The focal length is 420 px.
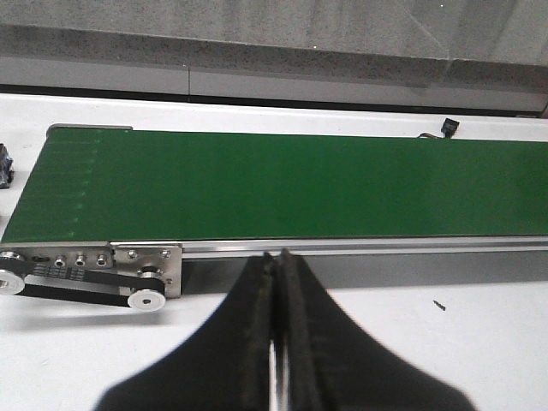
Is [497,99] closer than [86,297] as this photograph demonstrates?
No

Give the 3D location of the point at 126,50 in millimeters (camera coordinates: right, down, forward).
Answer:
(-194, -180, 555)

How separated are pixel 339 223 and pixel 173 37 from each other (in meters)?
0.346

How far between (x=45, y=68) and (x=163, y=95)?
15.1cm

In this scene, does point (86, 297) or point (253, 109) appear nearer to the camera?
point (86, 297)

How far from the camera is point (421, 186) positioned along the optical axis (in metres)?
0.428

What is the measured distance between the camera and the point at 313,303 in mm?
85

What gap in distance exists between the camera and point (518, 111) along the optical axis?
72.5 cm

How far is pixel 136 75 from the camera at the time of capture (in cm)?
58.6

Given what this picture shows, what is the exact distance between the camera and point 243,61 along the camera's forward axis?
58.8cm

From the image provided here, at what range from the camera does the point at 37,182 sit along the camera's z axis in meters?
0.359

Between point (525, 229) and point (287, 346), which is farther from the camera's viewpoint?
point (525, 229)

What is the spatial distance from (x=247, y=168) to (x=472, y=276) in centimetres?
26.1

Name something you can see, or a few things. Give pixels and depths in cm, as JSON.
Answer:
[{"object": "green conveyor belt", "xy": [282, 184], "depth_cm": 40.2}, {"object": "white table", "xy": [479, 342], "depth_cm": 38.6}]

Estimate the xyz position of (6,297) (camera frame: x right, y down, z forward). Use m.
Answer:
(-0.222, 0.090, 0.352)

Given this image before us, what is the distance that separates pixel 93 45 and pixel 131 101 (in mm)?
86

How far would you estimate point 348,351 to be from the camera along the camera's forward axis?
0.220 feet

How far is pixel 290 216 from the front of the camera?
14.57 inches
